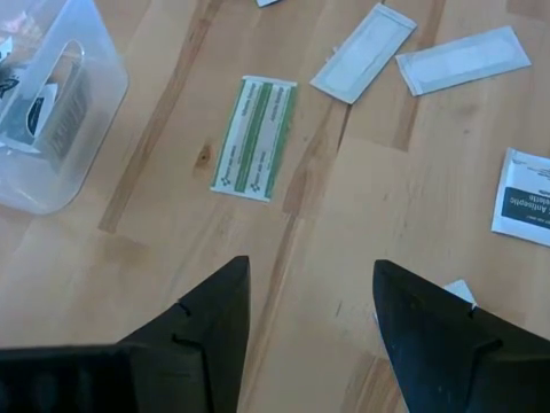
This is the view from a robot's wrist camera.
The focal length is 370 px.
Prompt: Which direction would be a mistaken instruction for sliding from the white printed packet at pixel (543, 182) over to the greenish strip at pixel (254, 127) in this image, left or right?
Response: right

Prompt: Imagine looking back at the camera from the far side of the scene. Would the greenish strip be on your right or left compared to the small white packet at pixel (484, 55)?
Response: right

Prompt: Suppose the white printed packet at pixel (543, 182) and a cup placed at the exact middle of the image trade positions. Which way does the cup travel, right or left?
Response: right

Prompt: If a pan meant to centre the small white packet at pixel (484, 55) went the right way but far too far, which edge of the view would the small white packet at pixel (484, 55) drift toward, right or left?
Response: left

